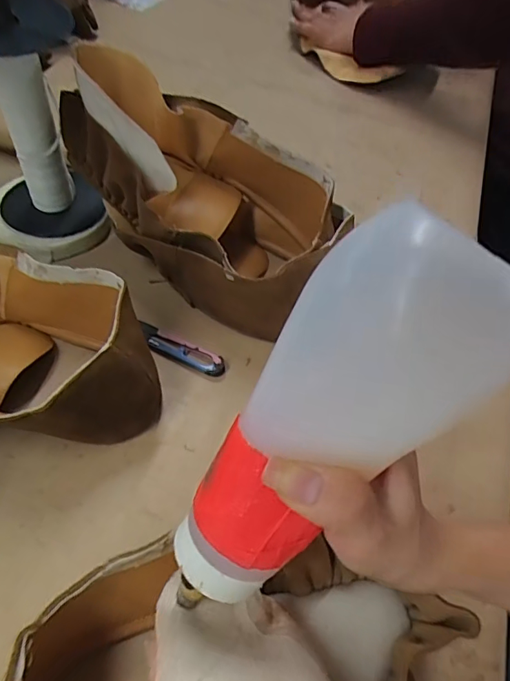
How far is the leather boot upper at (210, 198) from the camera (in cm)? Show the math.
Endpoints: (73, 53), (351, 230)
Actual size ≈ 28.8 cm
Size in pixels = √((351 - 73)² + (230 - 53)²) = 330 px
Focal length ≈ 490 px
Depth = focal length × actual size / size in pixels = 490 × 28.8 / 330 = 42.8 cm
